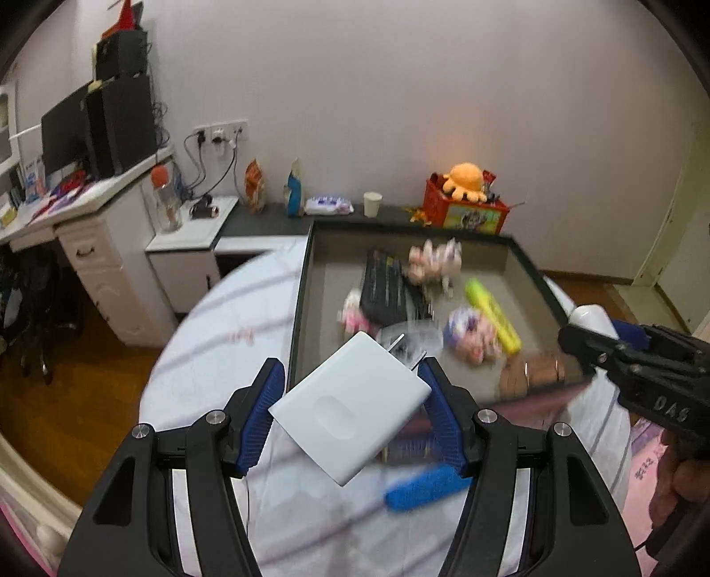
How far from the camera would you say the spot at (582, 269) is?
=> around 1541 mm
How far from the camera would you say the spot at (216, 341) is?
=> around 244 mm
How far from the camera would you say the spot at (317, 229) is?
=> around 322 mm
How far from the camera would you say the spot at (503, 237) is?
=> around 332 mm
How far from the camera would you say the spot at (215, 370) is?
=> around 221 mm
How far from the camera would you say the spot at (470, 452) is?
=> around 61 mm
